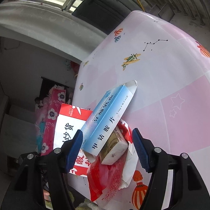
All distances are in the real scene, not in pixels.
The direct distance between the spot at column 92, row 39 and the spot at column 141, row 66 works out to 79.4 centimetres.
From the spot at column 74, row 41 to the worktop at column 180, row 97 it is 95.7 centimetres.
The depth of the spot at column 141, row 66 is 21.1 centimetres.
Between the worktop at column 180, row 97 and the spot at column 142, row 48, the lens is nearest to the worktop at column 180, row 97.
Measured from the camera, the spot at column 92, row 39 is 77.5 centimetres away.
